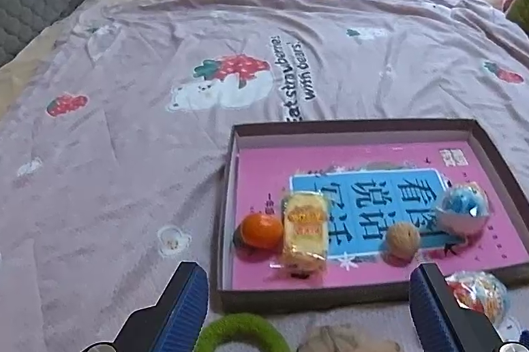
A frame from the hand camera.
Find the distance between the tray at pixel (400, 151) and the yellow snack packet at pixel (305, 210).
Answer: Roughly 164 mm
